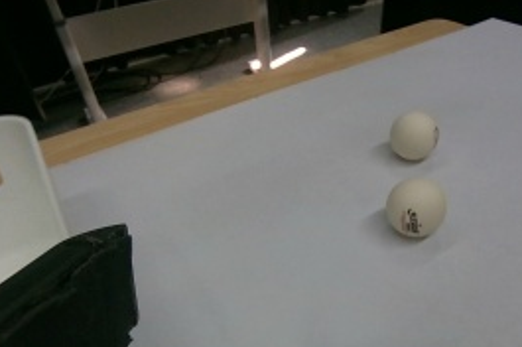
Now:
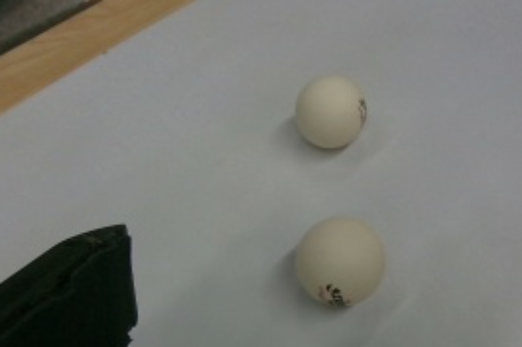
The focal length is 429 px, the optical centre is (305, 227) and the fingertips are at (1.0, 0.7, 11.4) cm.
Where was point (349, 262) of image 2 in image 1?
[422, 201]
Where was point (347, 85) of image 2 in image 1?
[428, 117]
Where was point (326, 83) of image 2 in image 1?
[414, 113]
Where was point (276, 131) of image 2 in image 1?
[374, 148]
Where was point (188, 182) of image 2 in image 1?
[307, 169]
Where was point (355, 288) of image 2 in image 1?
[426, 217]
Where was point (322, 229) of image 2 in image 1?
[407, 181]
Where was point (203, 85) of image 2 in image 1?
[323, 120]
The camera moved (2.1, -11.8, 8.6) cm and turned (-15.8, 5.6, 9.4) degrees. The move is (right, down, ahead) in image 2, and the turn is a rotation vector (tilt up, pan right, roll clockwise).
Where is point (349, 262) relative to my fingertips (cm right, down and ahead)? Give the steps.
In image 1: (422, 201)
Lens distortion: small
With the camera's turn undone = (422, 201) rotated by (15.8, -5.6, -9.4) degrees = (368, 63)
Shift in y = 63 - 262 = -199 px
Pixels from centre = 63 - 227 = -164 px
Depth = (focal length · move down - pixels from centre · move ahead) / shift = (429 · (-11.8) - (-164) · 8.6) / (-199) = (-5062.2 - (-1410.4)) / (-199) = -3651.8 / (-199) = 18.4 cm
Right of the camera = (x - centre x) · depth / focal length = (349 - 305) · 18.4 / 429 = 1.9 cm
Down from the camera = (y - centre y) · depth / focal length = (262 - 227) · 18.4 / 429 = 1.5 cm
Offset = (right, down, depth) - fingertips = (1.9, 1.5, 18.4) - (1.0, 0.7, 11.4) = (0.9, 0.8, 7.0) cm
If I closed now, would that point be between the fingertips? no
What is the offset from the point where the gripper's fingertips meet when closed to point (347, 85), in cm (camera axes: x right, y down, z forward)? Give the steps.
In image 1: (428, 117)
Lens distortion: small
With the camera's turn undone = (428, 117) rotated by (15.8, -5.6, -9.4) degrees = (364, -36)
Shift in y = -36 - 85 = -121 px
Pixels from centre = -36 - 227 = -263 px
Depth = (focal length · move down - pixels from centre · move ahead) / shift = (429 · (-11.8) - (-263) · 8.6) / (-121) = (-5062.2 - (-2261.8)) / (-121) = -2800.4 / (-121) = 23.1 cm
Right of the camera = (x - centre x) · depth / focal length = (347 - 305) · 23.1 / 429 = 2.3 cm
Down from the camera = (y - centre y) · depth / focal length = (85 - 227) · 23.1 / 429 = -7.6 cm
Offset = (right, down, depth) - fingertips = (2.3, -7.6, 23.1) - (1.0, 0.7, 11.4) = (1.3, -8.3, 11.7) cm
If I closed now, would that point be between the fingertips? no
